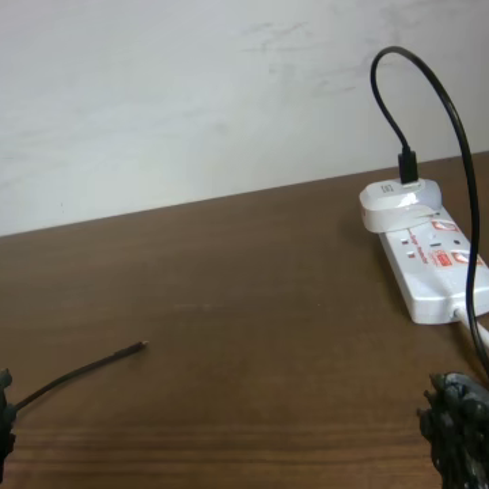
Please work out how wide the white adapter located at (x=398, y=205) is. Reply in plain English.

The width across the white adapter located at (x=398, y=205) works out to 1.7 inches.

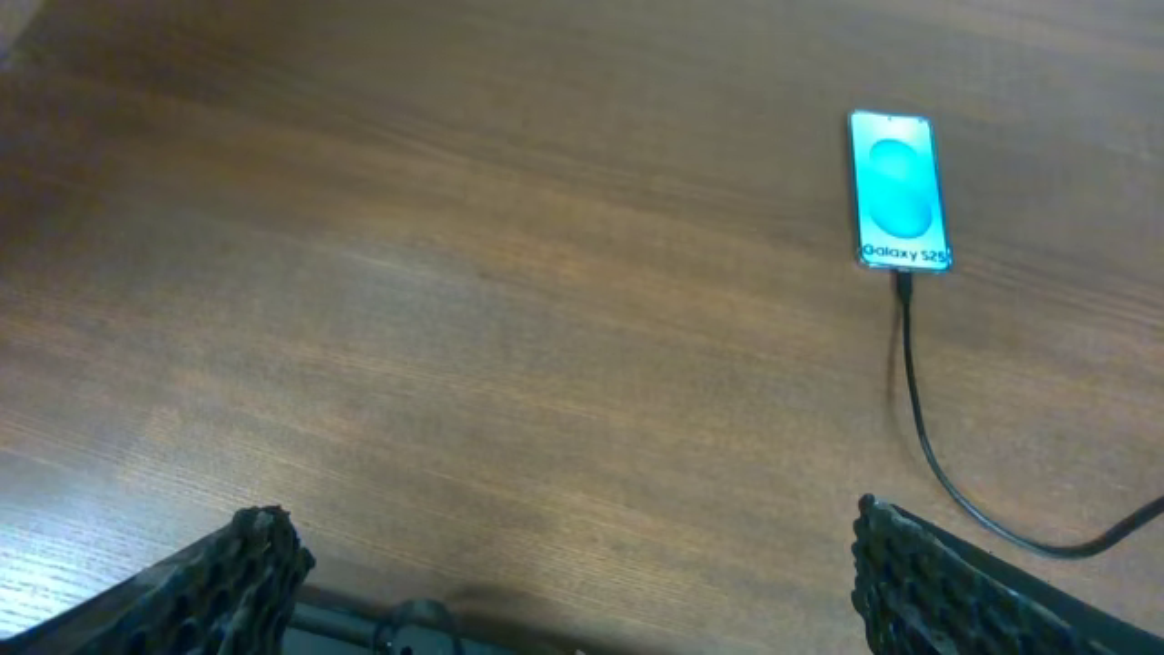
Please work out how wide the phone is. Reply in plain English.

The width across the phone works out to 2.7 inches.

